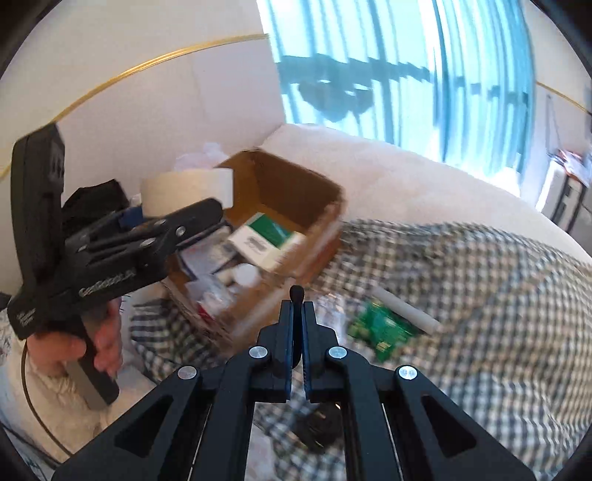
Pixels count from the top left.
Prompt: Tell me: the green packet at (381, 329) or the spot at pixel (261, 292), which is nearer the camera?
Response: The spot at pixel (261, 292)

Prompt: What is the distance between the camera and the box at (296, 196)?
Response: About 40.0 cm

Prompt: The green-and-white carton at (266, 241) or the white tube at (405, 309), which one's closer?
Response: The white tube

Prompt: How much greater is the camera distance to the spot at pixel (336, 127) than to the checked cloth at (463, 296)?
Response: About 80.0 cm

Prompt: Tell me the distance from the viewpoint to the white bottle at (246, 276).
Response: About 28.5 cm

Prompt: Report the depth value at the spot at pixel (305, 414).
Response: About 22.8 cm

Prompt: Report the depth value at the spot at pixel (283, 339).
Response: About 8.8 cm

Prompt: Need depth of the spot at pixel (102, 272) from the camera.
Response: About 8.0 cm

